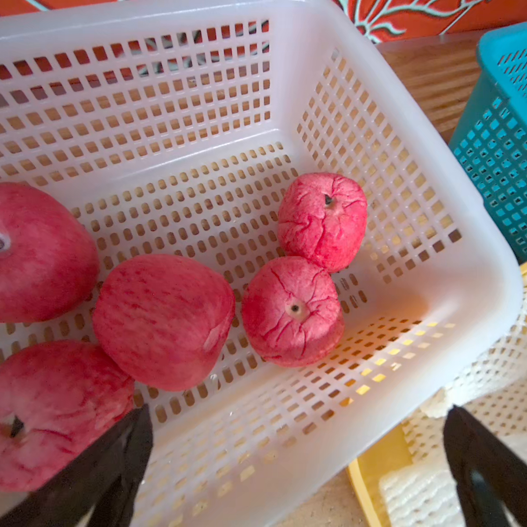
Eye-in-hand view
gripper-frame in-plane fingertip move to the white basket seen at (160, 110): Left by 4.2 in, up by 3.1 in
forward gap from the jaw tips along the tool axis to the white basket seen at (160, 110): 7.4 in
